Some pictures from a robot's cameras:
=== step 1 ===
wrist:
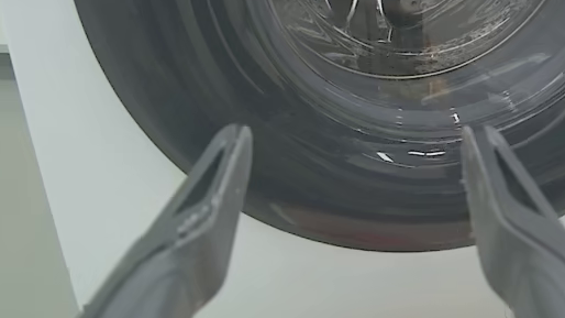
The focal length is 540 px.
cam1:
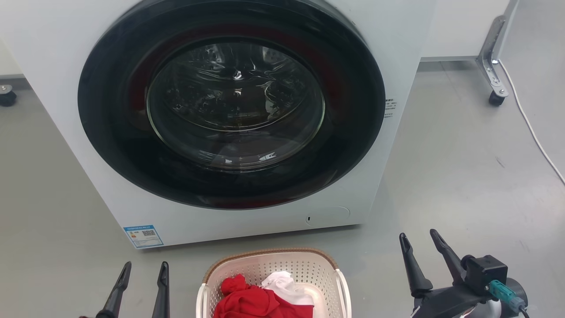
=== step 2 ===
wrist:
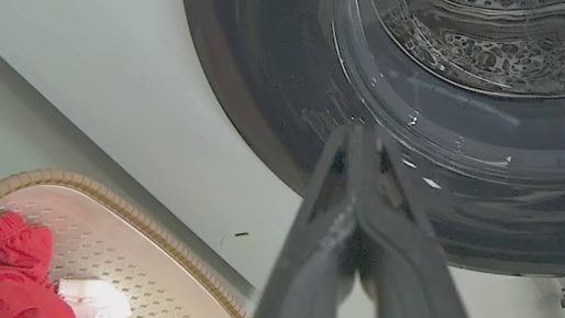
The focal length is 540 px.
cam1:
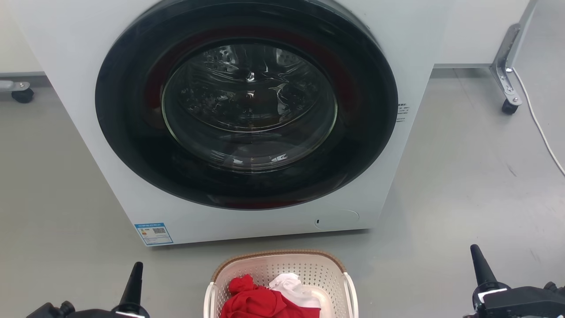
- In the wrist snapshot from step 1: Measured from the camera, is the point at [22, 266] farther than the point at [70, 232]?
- yes
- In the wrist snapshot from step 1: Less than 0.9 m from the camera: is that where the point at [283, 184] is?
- yes
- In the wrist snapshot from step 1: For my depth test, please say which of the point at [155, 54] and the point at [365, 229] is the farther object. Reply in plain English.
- Farther: the point at [365, 229]
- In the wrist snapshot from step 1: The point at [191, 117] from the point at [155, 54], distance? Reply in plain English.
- About 0.054 m.
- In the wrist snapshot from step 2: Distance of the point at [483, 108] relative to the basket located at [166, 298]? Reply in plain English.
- They're about 0.330 m apart.
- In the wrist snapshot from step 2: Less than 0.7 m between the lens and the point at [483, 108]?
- yes
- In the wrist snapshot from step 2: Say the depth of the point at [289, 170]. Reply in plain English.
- The point at [289, 170] sits about 0.475 m away.
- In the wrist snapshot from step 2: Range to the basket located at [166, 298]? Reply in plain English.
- I'd estimate 0.504 m.
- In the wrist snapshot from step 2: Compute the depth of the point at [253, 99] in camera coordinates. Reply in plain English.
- Roughly 0.436 m.
